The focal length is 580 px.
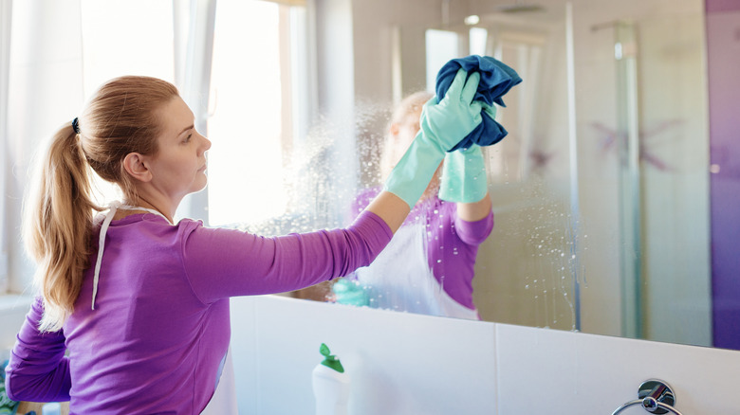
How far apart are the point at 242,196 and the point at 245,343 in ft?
1.23

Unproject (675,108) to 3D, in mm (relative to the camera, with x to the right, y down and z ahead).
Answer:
(466, -151, 883)

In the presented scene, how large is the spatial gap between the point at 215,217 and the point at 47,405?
2.21 ft

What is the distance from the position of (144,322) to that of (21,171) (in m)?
1.32

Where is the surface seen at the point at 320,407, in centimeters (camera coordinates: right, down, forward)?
(-11, 43, 124)

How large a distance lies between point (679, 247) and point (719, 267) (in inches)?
2.4

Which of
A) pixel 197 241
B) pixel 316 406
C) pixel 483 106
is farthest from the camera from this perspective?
pixel 316 406

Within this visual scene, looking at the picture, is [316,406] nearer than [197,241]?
No

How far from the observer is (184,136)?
907 millimetres

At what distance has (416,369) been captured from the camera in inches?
46.4

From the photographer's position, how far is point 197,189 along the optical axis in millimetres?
975

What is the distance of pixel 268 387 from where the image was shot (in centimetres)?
142

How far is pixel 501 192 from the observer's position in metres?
1.05

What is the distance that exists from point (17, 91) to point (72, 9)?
0.35 m

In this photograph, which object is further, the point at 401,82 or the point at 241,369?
the point at 241,369

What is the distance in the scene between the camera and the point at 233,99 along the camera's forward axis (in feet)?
4.65

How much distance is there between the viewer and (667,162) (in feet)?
2.94

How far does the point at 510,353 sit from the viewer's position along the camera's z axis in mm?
1060

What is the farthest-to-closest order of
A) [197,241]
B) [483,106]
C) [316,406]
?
[316,406] > [483,106] > [197,241]

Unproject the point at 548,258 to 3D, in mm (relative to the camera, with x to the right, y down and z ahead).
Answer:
(312, 89, 1012)

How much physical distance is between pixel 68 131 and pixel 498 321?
80 centimetres

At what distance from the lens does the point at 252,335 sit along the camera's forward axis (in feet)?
4.77
